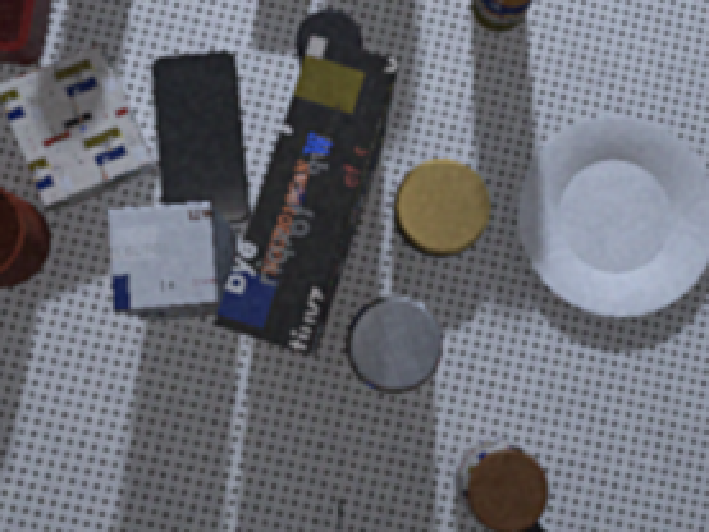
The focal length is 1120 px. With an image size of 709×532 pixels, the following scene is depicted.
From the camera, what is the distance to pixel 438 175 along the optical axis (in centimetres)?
96.9

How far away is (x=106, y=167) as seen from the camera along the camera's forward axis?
96.1 centimetres

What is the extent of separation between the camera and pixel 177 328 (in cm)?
99.2

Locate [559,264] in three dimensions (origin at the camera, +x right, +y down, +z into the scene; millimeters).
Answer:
(181, -1, 987)

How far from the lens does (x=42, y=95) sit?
96.6 centimetres

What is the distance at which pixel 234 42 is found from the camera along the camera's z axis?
3.322 ft

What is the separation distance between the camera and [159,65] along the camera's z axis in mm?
1002

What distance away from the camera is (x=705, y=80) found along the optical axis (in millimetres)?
1013

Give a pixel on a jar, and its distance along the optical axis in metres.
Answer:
[395, 344], 0.879 metres

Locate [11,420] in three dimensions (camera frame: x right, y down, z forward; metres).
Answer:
(-0.287, 0.129, 0.985)

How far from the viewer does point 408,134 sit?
100.7 cm
